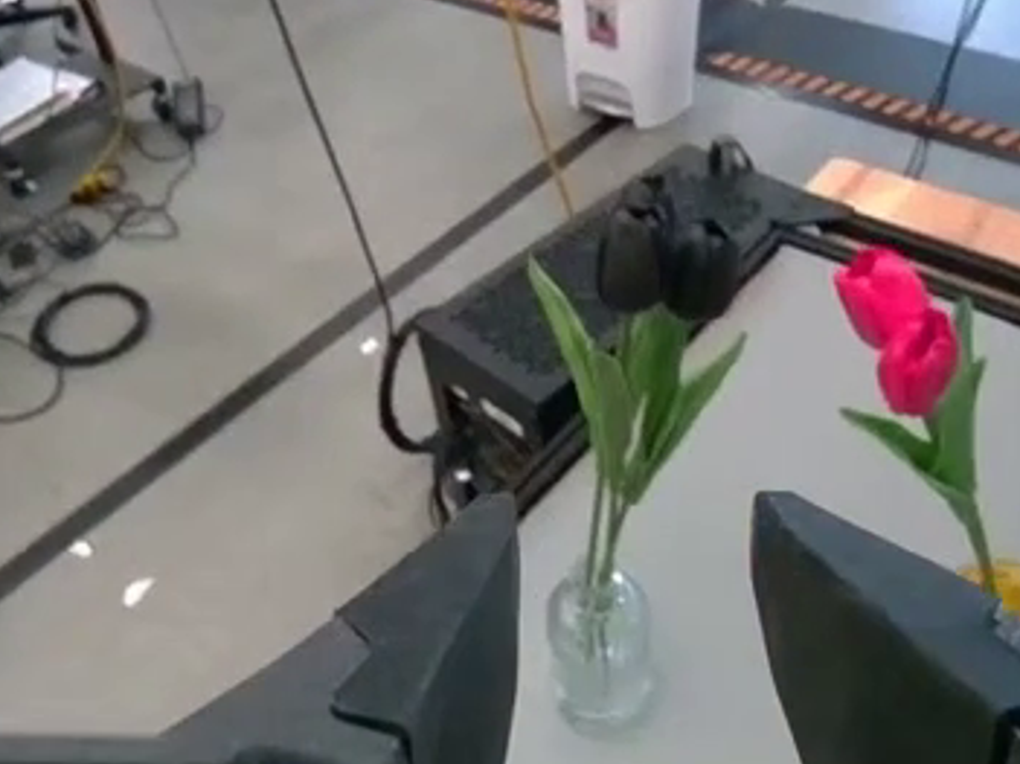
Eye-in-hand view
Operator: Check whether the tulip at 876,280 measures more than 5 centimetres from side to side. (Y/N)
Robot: N
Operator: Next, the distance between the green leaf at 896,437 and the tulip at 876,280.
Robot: 7.5 centimetres
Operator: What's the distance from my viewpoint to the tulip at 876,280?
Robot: 38.7 centimetres
